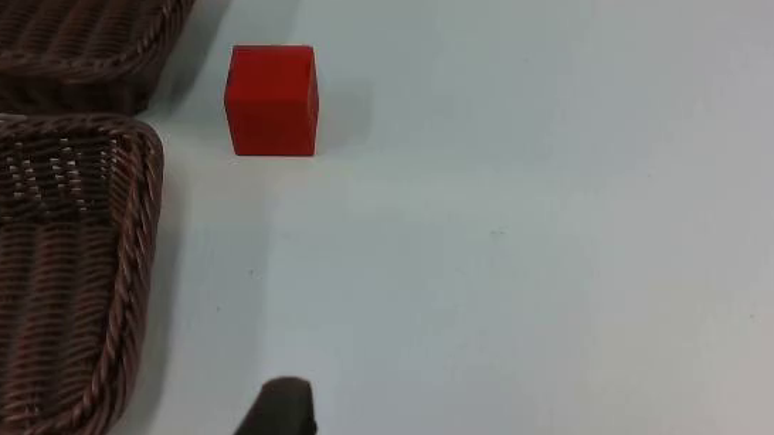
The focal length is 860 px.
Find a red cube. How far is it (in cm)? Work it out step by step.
Location: (271, 98)
Opposite edges: (271, 46), (271, 155)
Apparent span = 155 - 46 = 109 px
Physical span ≈ 6.6 cm
Distance = focal length × physical span / apparent span = 860 × 6.6 / 109 = 52.1 cm
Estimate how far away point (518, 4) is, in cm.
61.7
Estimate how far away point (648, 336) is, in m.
0.44
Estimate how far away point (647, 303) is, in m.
0.45
